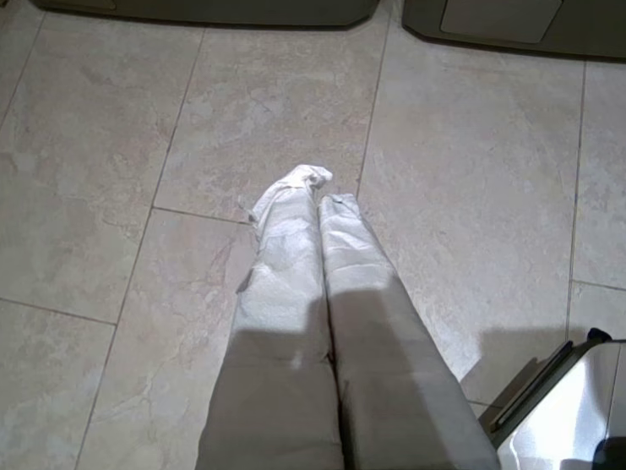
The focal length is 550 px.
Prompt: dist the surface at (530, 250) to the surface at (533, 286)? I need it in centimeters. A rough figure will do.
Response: 6

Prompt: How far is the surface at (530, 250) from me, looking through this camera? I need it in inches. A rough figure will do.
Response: 36

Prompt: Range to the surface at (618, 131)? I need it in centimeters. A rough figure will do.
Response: 96

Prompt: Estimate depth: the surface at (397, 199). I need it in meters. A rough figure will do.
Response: 0.94

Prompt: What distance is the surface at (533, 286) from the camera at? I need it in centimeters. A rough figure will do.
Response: 88

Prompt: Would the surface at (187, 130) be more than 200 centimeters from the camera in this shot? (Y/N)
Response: N

